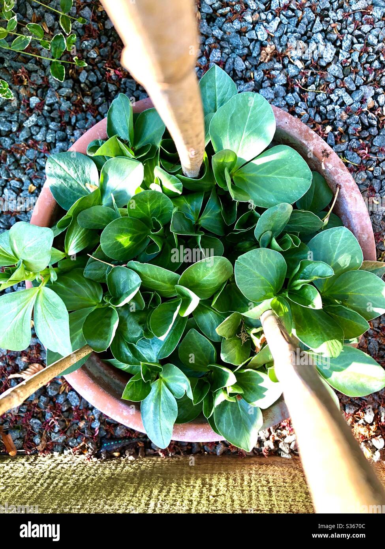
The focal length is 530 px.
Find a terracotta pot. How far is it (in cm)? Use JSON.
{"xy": [113, 378], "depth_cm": 57.5}
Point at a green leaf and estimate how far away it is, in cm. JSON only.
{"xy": [274, 177], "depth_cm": 52.1}
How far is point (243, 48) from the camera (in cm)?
75.2
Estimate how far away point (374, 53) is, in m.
0.767
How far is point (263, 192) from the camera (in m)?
0.524
